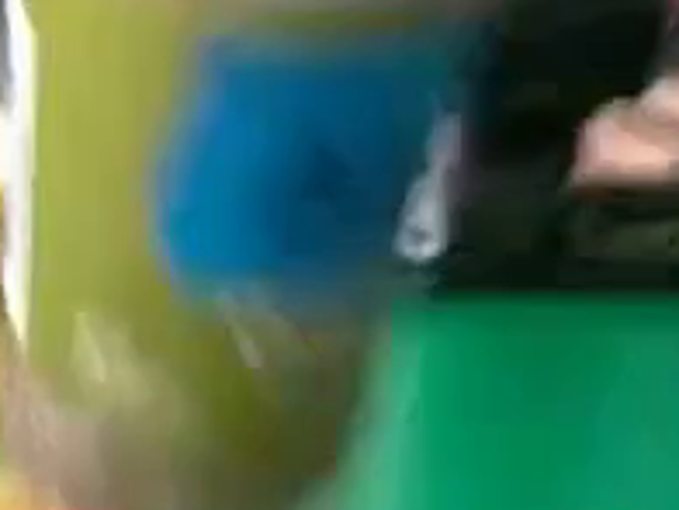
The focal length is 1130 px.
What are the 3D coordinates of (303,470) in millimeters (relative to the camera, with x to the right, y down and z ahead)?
(-4, 25, 131)

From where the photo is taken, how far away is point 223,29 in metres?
0.105

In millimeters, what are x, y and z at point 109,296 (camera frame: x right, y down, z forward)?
(-25, 4, 120)

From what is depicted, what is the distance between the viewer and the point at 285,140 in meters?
0.109

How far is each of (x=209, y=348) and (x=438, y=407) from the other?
34.4 cm

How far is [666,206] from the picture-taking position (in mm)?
534

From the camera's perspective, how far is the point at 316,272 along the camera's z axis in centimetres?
11.6

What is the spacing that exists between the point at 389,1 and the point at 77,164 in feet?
0.117

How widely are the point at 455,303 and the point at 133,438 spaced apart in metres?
0.392

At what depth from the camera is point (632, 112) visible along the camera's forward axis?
2.046ft

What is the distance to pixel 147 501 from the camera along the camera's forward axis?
12.8cm

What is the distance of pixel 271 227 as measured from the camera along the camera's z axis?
112 mm

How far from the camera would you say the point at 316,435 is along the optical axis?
12.9cm

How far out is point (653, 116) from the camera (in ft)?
2.041

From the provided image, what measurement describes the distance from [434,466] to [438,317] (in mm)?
89

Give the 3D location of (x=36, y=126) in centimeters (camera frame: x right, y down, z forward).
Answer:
(-3.3, -1.4, 12.1)
